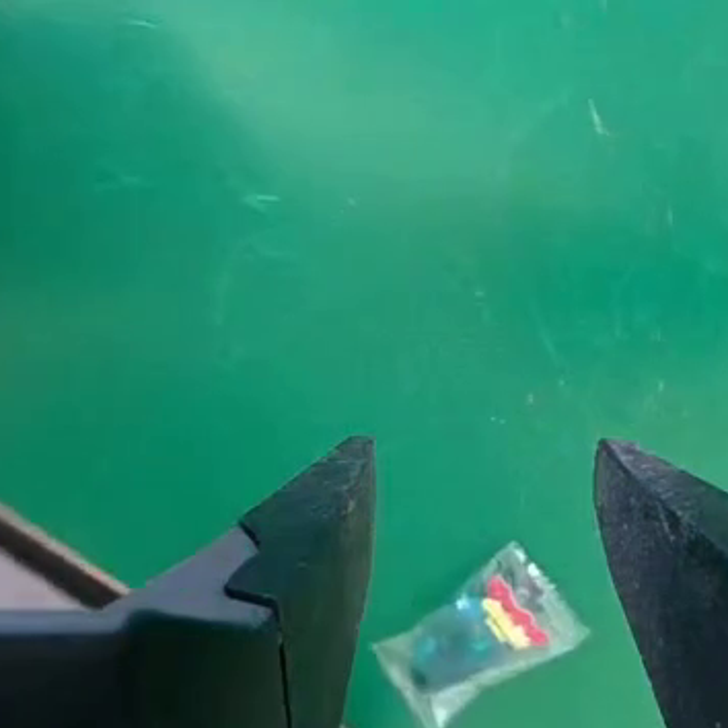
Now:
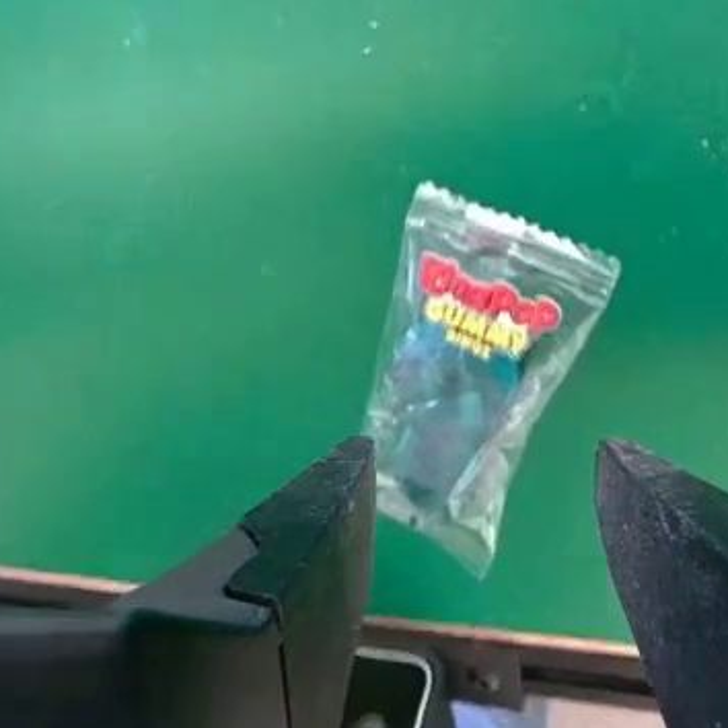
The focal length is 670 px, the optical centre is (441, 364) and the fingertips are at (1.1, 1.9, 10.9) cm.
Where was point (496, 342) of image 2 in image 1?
[510, 637]
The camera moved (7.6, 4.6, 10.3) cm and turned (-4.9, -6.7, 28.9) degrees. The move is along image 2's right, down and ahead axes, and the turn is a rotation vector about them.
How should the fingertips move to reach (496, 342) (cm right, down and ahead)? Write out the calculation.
In image 1: (510, 637)
Lens distortion: small
Without the rotation = (510, 637) rotated by (4.9, 6.7, -28.9) degrees = (695, 495)
Disparity in x = 695 − 496 = 199 px
Pixels from centre = 695 − 441 = 254 px
Depth = (focal length × move right − pixels from centre × move ahead) ÷ disparity = (670 × 7.6 − 254 × 10.3) ÷ 199 = (5092 − 2616.2) ÷ 199 = 2475.8 ÷ 199 = 12.4 cm
Right of the camera = (x − centre x) × depth ÷ focal length = (496 − 441) × 12.4 ÷ 670 = 1.0 cm
Down from the camera = (y − centre y) × depth ÷ focal length = (342 − 364) × 12.4 ÷ 670 = -0.4 cm
Offset = (right, down, depth) − fingertips = (1.0, -0.4, 12.4) − (1.1, 1.9, 10.9) = (-0.1, -2.3, 1.5) cm
Between the fingers? no
